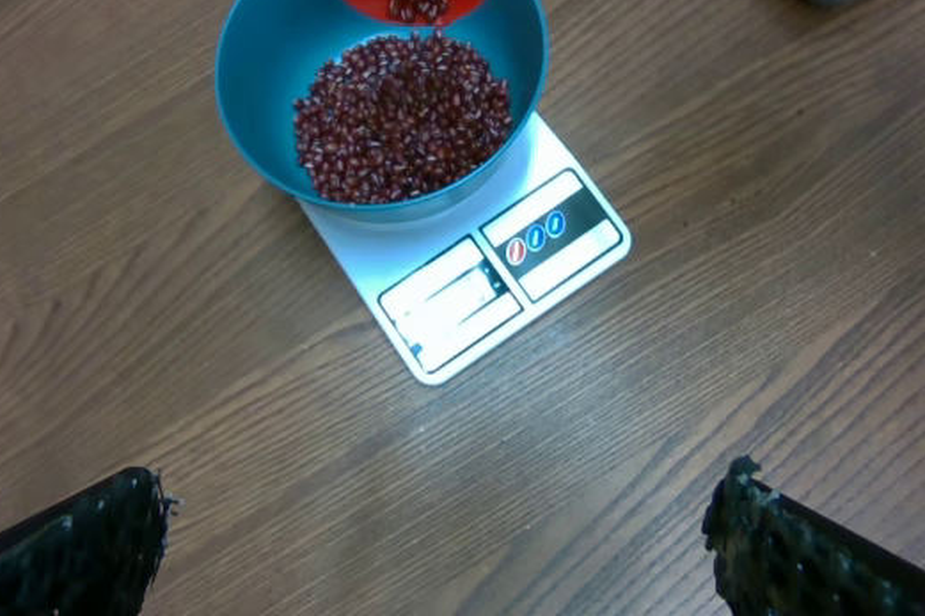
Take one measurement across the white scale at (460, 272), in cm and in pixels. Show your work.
Physical span ≈ 15.4 cm
Edge pixels: (362, 299), (574, 158)
Span in the image = √((574 − 362)² + (299 − 158)²) = 255 px
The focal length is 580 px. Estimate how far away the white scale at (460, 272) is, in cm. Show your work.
Distance = focal length × physical span ÷ span in the image = 580 × 15.4 ÷ 255 = 35.0 cm
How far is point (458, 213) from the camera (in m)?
0.347
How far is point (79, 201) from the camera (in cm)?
40.1
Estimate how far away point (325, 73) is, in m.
0.353
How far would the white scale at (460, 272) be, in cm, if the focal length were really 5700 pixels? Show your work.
Distance = focal length × physical span ÷ span in the image = 5700 × 15.4 ÷ 255 = 344.2 cm
